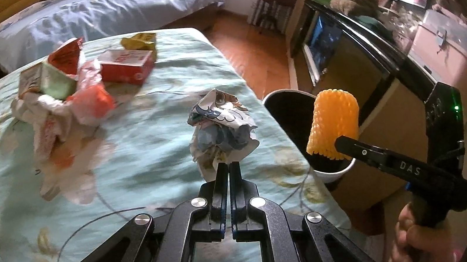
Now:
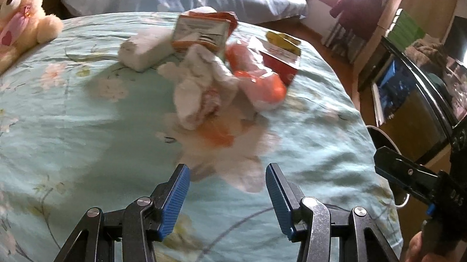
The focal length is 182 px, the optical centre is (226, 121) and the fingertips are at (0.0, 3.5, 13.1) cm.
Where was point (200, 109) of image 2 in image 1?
[42, 142]
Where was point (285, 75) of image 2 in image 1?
[133, 76]
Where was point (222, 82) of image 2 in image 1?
[55, 113]
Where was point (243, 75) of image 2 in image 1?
[68, 100]
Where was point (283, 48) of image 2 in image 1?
[135, 49]
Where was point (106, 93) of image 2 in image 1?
[8, 147]
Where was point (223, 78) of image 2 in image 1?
[52, 110]
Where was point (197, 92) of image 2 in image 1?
[38, 130]
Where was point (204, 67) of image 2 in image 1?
[36, 108]
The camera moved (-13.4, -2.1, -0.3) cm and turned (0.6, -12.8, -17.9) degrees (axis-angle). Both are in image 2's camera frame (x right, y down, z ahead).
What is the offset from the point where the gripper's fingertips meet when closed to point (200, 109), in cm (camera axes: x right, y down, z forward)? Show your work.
Same point in image 1: (42, 142)
Lens distortion: too large to triangulate
Estimated depth ≈ 15.5 cm
Right of the camera = (x - centre x) · depth / focal length = (200 - 226) · 15.5 / 182 = -2.2 cm
Down from the camera = (y - centre y) · depth / focal length = (109 - 121) · 15.5 / 182 = -1.0 cm
From the fingertips = (right, down, depth) - fingertips = (-2.2, -1.0, 15.5) - (0.0, 3.5, 13.1) = (-2.2, -4.5, 2.4) cm
Between the fingers? no
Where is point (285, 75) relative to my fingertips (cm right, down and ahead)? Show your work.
Same point in image 1: (133, 76)
Lens distortion: too large to triangulate
Estimated depth ≈ 23.8 cm
Right of the camera ≈ 8.3 cm
Down from the camera ≈ -6.4 cm
From the fingertips = (right, down, depth) - fingertips = (8.3, -6.4, 23.8) - (0.0, 3.5, 13.1) = (8.3, -9.9, 10.7) cm
Between the fingers? no
